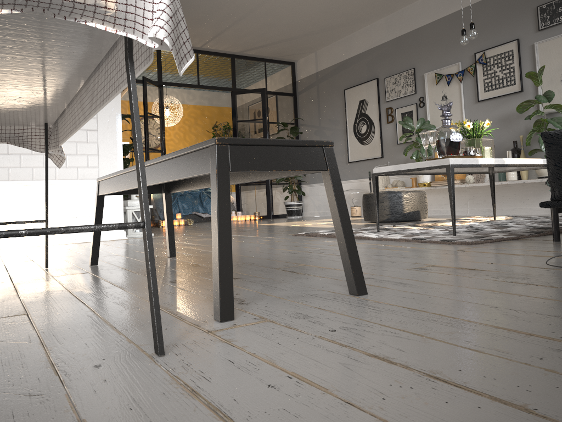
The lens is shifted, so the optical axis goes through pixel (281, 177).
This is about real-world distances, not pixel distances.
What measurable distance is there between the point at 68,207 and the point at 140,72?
150 inches

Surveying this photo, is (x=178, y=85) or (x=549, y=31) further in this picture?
(x=178, y=85)

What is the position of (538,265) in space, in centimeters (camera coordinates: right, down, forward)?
(95, 32, 179)

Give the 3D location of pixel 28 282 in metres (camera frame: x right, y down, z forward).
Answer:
(-1.07, 0.44, 2.05)

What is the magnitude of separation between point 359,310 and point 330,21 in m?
6.79

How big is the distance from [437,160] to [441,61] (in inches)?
148

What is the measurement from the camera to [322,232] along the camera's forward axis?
3.84 m

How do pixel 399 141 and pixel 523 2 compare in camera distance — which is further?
pixel 399 141

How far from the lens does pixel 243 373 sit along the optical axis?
0.80 metres

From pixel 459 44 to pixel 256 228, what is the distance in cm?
351

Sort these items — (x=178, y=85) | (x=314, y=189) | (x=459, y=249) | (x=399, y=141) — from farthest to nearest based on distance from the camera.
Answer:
1. (x=314, y=189)
2. (x=178, y=85)
3. (x=399, y=141)
4. (x=459, y=249)

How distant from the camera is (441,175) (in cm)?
625

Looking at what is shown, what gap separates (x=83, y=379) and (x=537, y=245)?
227 centimetres

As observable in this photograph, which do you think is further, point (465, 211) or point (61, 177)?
point (465, 211)

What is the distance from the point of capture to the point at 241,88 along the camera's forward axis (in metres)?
8.82

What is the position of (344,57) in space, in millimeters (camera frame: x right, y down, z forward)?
(1069, -2026, 8185)

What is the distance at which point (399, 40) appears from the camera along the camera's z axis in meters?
7.11

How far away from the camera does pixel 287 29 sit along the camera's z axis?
765cm

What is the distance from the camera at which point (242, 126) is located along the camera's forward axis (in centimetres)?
864

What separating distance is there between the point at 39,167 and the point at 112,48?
3504mm

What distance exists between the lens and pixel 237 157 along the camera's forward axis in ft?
4.22

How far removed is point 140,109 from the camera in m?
7.82

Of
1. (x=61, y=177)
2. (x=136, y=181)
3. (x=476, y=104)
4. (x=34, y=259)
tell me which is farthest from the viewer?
(x=476, y=104)
